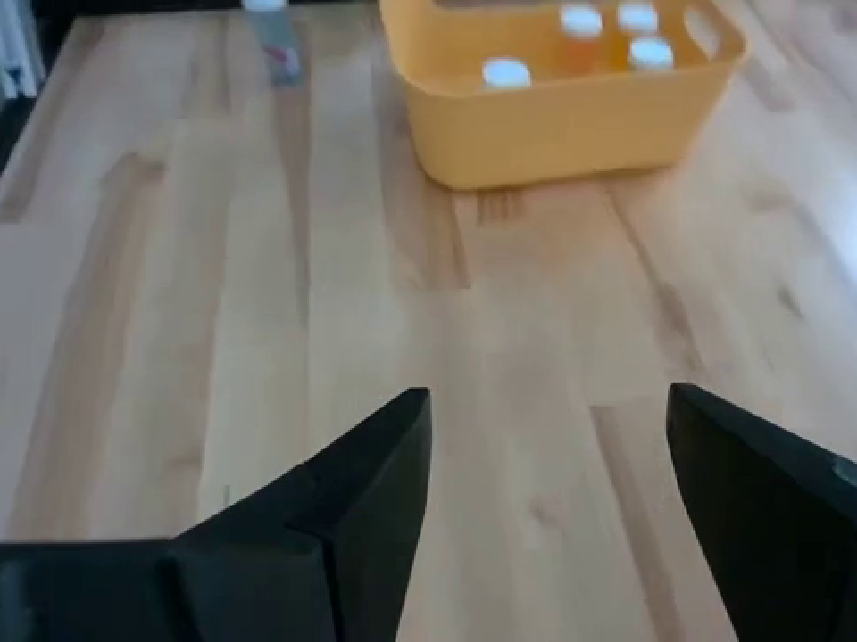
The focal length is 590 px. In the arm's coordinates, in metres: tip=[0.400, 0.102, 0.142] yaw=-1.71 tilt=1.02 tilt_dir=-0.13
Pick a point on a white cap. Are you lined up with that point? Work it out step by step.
White cap: pixel (504, 70)
Going straight down, the gripper lands at: (540, 594)
Gap right in the image ≈ -0.014 m
Gap up in the image ≈ 0.260 m
Image right, in the arm's axes = (cos(yaw), sin(yaw)) = (cos(-1.71), sin(-1.71)) = (-0.139, -0.990)
Image up, in the arm's axes = (-sin(yaw), cos(yaw)) = (0.990, -0.139)
Move = gap right × image right + gap up × image up = -0.014 × (-0.139, -0.990) + 0.260 × (0.990, -0.139) = (0.259, -0.022) m
New position = tip + move = (0.400, 0.102) + (0.259, -0.022) = (0.659, 0.080) m
Distance to move = √(0.259² + (-0.022)²) = 0.260 m
Lined up (within 0.02 m)? 0.260 ≥ 0.02, so no
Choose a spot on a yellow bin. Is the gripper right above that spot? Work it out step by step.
Yellow bin: pixel (607, 122)
Going straight down, the gripper lands at: (540, 594)
Gap right in the image ≈ 0.043 m
Gap up in the image ≈ 0.229 m
Image right, in the arm's axes = (cos(yaw), sin(yaw)) = (cos(-1.71), sin(-1.71)) = (-0.139, -0.990)
Image up, in the arm's axes = (-sin(yaw), cos(yaw)) = (0.990, -0.139)
Move = gap right × image right + gap up × image up = 0.043 × (-0.139, -0.990) + 0.229 × (0.990, -0.139) = (0.221, -0.074) m
New position = tip + move = (0.400, 0.102) + (0.221, -0.074) = (0.621, 0.028) m
Distance to move = √(0.221² + (-0.074)²) = 0.233 m
Lined up (within 0.02 m)? 0.233 ≥ 0.02, so no
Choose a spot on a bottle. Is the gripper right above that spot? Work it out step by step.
Bottle: pixel (579, 54)
Going straight down, the gripper lands at: (540, 594)
Gap right in the image ≈ 0.035 m
Gap up in the image ≈ 0.323 m
Image right, in the arm's axes = (cos(yaw), sin(yaw)) = (cos(-1.71), sin(-1.71)) = (-0.139, -0.990)
Image up, in the arm's axes = (-sin(yaw), cos(yaw)) = (0.990, -0.139)
Move = gap right × image right + gap up × image up = 0.035 × (-0.139, -0.990) + 0.323 × (0.990, -0.139) = (0.315, -0.080) m
New position = tip + move = (0.400, 0.102) + (0.315, -0.080) = (0.715, 0.022) m
Distance to move = √(0.315² + (-0.080)²) = 0.325 m
Lined up (within 0.02 m)? 0.325 ≥ 0.02, so no
